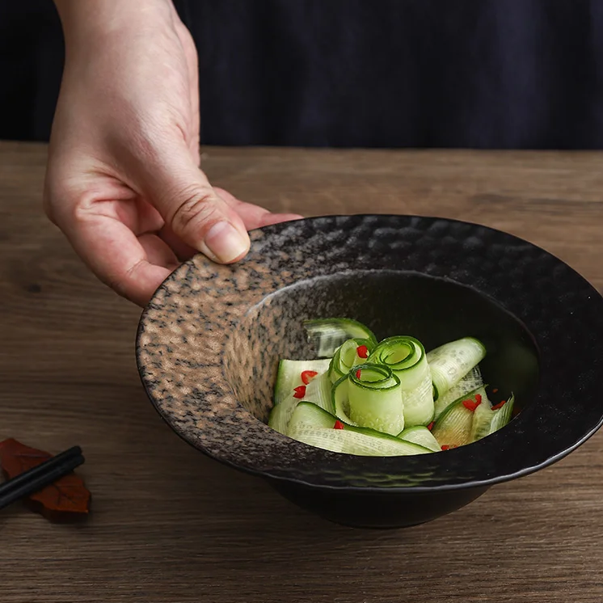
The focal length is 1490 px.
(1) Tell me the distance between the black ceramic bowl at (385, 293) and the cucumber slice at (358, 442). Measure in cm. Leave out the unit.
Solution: 12.3
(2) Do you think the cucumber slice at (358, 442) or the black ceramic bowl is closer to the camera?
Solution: cucumber slice
